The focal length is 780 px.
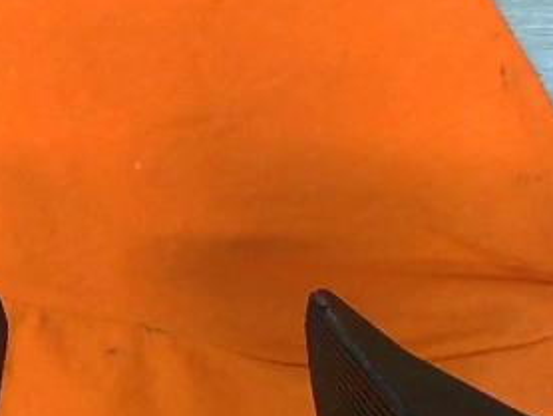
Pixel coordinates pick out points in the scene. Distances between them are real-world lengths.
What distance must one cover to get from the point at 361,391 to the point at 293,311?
91 mm

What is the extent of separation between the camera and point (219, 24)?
18.6 centimetres

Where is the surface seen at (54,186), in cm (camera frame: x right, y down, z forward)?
(-5.8, -0.6, 19.7)

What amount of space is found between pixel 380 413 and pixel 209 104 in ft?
0.363

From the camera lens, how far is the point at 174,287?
19.8 centimetres

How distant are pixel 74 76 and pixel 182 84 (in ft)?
0.092

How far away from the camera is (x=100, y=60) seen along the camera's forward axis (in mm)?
191

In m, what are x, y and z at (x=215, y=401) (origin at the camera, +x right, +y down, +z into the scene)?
(-0.016, 0.050, 0.202)

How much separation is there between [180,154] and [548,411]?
10.5 cm

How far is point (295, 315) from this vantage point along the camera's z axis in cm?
19.5

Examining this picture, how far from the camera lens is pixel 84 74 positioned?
0.630ft

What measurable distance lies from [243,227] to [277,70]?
0.039 m

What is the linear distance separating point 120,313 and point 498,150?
0.330 ft

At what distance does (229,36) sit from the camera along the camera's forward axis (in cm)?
18.6

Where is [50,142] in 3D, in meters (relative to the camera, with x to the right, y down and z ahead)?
(-0.058, -0.017, 0.196)

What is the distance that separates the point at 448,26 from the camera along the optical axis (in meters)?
0.180

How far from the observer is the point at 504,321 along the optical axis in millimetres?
187

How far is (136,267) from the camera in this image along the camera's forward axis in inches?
7.81
